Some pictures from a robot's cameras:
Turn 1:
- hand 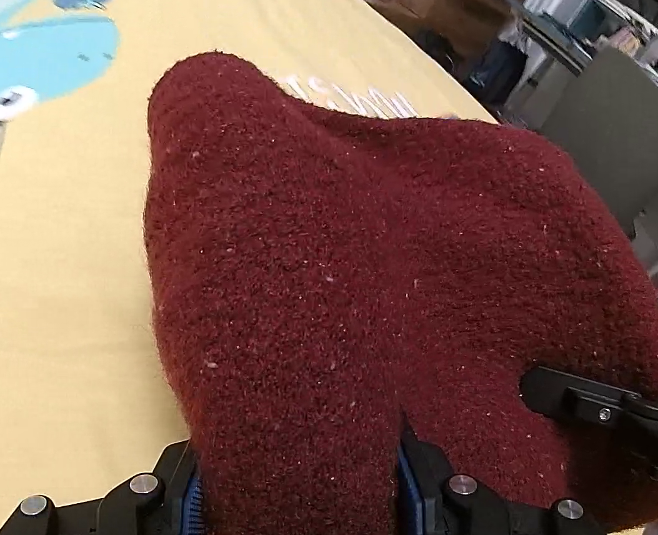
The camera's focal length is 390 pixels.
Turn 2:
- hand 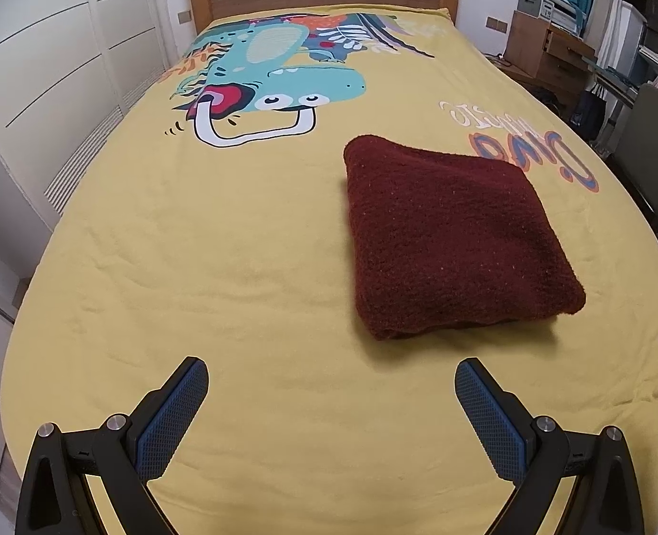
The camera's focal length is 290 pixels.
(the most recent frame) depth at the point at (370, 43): 830 mm
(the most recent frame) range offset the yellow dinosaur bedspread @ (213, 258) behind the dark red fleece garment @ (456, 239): 51 mm
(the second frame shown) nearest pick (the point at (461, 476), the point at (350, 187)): the point at (461, 476)
